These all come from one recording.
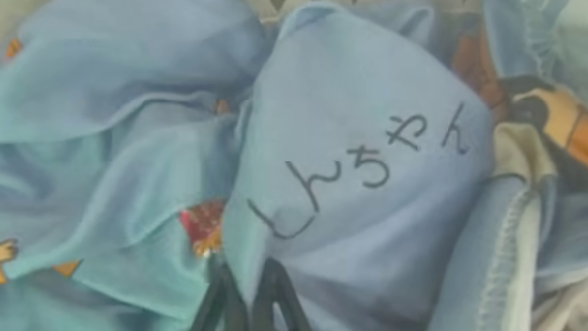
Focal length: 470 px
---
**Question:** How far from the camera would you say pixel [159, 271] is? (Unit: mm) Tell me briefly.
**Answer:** Approximately 111 millimetres.

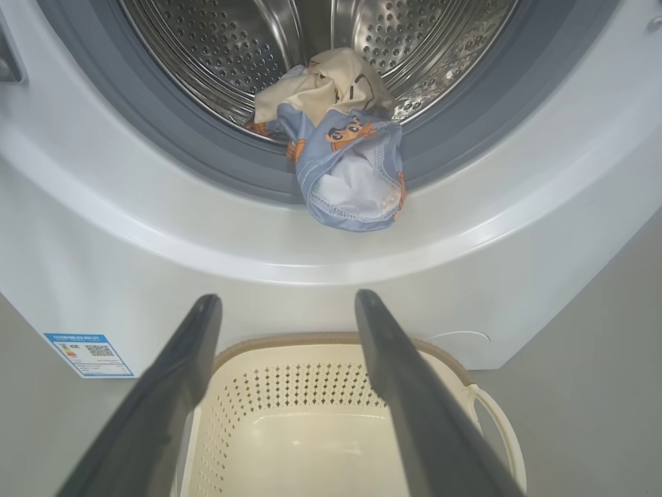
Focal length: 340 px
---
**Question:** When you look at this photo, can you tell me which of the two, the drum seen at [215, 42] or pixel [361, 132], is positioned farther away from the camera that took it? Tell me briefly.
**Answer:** I'd go with the drum seen at [215, 42].

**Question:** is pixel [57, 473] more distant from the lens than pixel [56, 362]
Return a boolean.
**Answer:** false

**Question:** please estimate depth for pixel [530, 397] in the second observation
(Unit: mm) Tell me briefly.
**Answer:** It's about 512 millimetres away.

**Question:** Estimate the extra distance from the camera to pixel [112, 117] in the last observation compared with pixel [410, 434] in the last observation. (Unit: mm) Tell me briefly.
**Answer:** Roughly 144 millimetres farther from the camera.

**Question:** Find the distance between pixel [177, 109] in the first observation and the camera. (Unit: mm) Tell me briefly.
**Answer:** Approximately 114 millimetres.

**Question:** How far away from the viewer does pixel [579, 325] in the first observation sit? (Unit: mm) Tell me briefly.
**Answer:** Looks like 112 millimetres.

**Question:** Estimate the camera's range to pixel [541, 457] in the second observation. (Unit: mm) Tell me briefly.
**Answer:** Roughly 455 millimetres from the viewpoint.

